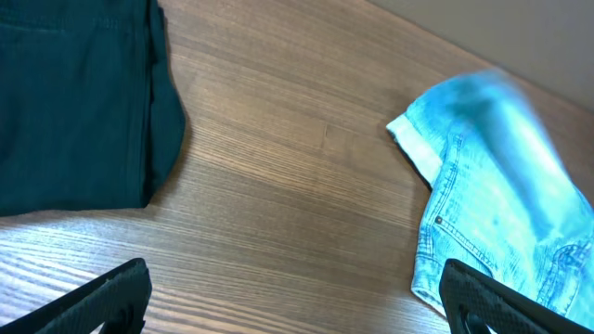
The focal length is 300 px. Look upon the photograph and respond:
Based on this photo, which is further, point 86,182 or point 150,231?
point 150,231

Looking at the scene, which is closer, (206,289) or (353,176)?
(206,289)

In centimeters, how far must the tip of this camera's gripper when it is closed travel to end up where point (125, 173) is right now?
19.4

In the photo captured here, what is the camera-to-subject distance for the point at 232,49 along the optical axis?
0.366 m

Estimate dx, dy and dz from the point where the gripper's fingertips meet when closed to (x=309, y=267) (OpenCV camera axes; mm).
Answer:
(12, 63, 196)

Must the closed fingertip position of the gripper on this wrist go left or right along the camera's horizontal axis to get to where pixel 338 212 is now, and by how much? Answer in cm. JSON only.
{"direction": "right", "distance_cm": 4.5}

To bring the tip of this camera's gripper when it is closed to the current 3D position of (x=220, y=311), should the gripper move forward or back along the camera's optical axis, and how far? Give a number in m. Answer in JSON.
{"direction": "forward", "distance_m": 0.155}

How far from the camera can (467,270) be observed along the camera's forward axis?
0.083 meters

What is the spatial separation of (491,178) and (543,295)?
15.3 cm

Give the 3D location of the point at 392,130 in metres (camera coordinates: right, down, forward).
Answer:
(0.122, -0.048, 0.389)

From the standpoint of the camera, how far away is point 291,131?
1.140ft

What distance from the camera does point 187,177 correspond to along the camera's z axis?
28.5 cm

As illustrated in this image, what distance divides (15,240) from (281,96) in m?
0.275

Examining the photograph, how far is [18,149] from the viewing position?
21.8 centimetres

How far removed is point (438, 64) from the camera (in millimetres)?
502

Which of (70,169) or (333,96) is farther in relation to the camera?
(333,96)

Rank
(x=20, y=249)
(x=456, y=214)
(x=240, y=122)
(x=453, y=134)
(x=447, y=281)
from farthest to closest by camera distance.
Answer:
(x=453, y=134)
(x=456, y=214)
(x=240, y=122)
(x=20, y=249)
(x=447, y=281)

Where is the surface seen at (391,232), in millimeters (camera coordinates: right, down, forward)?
(105, 73, 339)

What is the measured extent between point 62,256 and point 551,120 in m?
0.750

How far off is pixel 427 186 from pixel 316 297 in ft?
0.677

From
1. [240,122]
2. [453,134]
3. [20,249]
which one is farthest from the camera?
[453,134]

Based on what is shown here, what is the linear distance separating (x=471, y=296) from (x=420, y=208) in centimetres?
30.7

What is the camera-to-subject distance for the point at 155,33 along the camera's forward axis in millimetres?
312

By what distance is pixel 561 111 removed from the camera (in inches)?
22.89

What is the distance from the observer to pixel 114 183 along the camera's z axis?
0.755 ft

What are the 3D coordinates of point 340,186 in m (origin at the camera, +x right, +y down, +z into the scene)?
(0.048, 0.021, 0.340)

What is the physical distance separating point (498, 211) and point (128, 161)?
0.424 m
